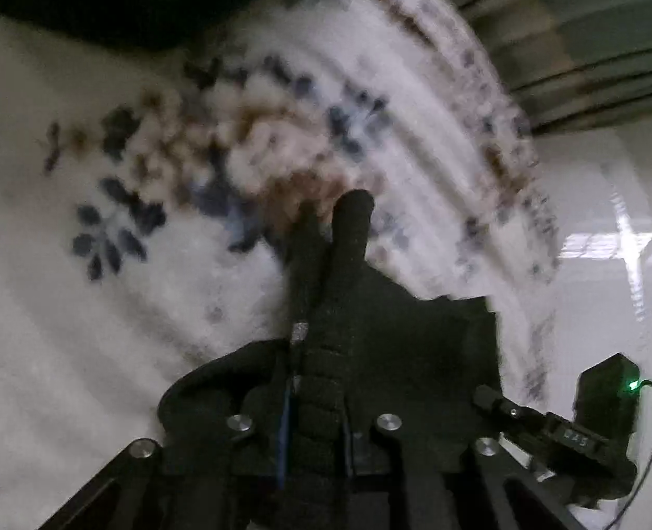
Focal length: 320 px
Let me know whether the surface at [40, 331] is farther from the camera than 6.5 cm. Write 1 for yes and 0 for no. 1
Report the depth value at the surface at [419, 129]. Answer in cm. Its depth is about 29.6 cm.
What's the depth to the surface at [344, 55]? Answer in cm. Depth: 24.1 cm.
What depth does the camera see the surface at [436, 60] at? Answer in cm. Looks like 38.7 cm.
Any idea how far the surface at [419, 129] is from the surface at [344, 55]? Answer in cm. It comes to 10.6 cm.
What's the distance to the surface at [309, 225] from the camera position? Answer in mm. It's roughly 184 mm from the lens.
